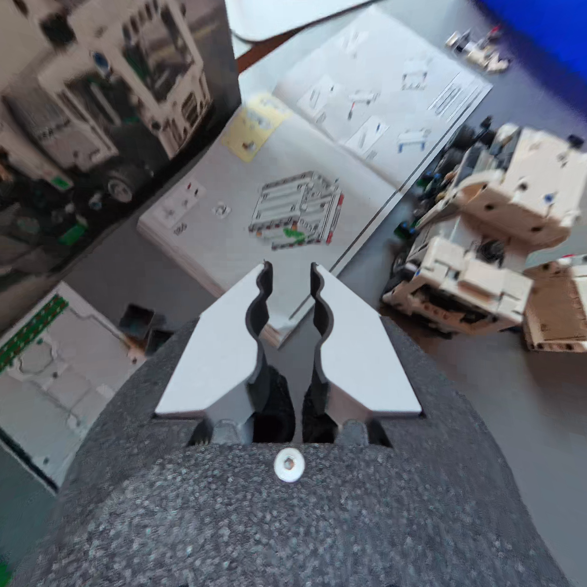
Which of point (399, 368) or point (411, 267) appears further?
point (411, 267)

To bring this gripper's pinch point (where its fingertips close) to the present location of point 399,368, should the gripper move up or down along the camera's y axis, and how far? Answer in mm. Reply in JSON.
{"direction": "down", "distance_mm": 37}

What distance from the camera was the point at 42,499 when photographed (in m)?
0.19

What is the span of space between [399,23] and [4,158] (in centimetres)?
41.6

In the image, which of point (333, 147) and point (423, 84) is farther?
point (423, 84)

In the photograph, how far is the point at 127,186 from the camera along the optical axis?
21.4cm

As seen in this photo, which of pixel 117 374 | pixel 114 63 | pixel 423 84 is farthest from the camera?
pixel 423 84

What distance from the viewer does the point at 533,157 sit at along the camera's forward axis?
153 millimetres

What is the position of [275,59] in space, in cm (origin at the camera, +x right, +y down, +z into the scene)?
(-2.0, -26.6, 28.1)

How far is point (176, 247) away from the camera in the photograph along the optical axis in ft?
0.75

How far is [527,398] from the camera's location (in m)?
0.22

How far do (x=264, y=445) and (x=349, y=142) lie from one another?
0.935ft

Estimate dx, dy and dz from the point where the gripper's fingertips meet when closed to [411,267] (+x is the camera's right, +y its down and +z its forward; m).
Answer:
(0.081, -0.004, 0.016)

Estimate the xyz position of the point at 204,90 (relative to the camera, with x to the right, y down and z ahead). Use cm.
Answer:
(-7.7, -17.5, 21.2)

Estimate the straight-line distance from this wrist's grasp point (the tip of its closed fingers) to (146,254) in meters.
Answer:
0.16

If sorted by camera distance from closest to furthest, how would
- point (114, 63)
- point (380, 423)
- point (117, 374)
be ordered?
point (380, 423), point (114, 63), point (117, 374)

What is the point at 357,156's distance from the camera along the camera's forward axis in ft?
0.83

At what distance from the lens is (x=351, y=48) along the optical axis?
282mm

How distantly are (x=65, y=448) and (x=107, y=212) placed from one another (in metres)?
0.20

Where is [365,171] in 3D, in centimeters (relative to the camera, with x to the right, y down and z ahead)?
(7.2, -12.1, 24.6)

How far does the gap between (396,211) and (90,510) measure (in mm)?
278

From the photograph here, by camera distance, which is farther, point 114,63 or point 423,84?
point 423,84

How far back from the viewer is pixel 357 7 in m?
0.30

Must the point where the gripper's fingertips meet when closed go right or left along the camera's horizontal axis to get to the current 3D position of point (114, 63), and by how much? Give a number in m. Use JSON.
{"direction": "left", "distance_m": 0.111}

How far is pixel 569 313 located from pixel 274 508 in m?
0.27

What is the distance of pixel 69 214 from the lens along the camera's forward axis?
19.1 cm

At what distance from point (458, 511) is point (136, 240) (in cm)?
27.5
